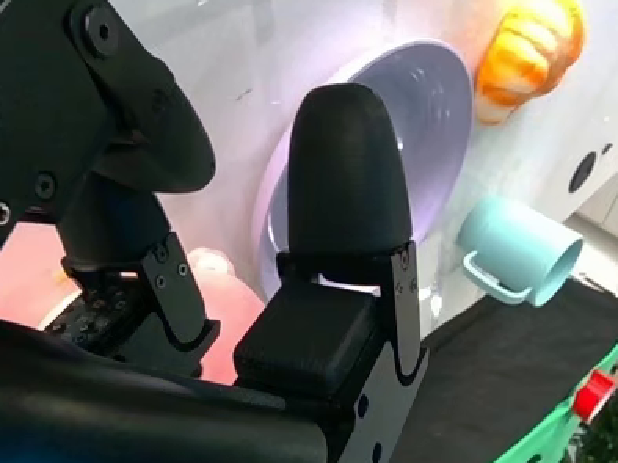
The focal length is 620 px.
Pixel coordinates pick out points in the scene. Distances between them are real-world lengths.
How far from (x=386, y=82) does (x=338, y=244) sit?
26.0 cm

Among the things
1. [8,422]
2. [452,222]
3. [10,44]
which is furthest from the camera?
[452,222]

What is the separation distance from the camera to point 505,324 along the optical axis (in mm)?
1081

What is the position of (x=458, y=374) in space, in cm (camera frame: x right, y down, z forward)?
(24.8, 23.7, 99.9)

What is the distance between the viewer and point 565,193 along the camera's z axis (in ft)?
2.44

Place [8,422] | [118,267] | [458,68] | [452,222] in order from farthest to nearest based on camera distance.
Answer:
[452,222]
[458,68]
[118,267]
[8,422]

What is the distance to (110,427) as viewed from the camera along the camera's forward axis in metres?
0.06

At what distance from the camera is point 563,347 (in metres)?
1.05

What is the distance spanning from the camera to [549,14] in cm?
42.2

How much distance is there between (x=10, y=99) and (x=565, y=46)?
16.72 inches

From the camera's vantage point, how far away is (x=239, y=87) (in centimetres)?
31.2

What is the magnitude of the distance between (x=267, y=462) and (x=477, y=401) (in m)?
0.97

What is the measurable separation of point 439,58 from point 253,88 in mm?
122

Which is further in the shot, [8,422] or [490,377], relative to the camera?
[490,377]

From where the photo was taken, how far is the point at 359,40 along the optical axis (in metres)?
0.36

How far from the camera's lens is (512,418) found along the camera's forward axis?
3.143ft

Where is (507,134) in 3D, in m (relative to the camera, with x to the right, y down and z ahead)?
(0.174, -0.085, 0.543)

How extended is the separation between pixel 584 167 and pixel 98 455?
0.79m

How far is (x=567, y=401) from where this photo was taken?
1019 millimetres

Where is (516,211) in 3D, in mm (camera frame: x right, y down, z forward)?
(189, -18, 557)

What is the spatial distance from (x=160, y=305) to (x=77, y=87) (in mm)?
62

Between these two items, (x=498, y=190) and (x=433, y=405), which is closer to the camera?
(x=498, y=190)

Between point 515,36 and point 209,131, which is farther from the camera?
point 515,36
